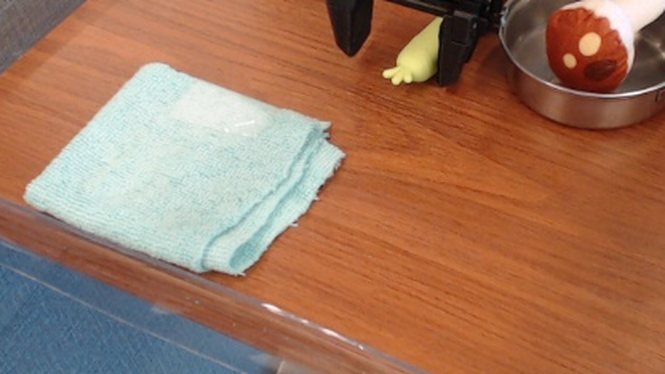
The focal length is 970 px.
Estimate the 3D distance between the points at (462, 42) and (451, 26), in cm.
1.0
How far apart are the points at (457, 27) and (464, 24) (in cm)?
0.4
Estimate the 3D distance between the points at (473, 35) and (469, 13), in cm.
1.3
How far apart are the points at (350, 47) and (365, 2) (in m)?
0.025
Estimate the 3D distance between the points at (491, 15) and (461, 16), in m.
0.016
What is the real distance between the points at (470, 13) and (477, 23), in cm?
0.6
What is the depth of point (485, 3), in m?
0.472
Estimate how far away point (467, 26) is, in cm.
46.8
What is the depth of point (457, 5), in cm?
47.4
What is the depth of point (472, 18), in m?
0.464
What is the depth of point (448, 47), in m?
0.481
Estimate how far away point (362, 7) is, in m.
0.508
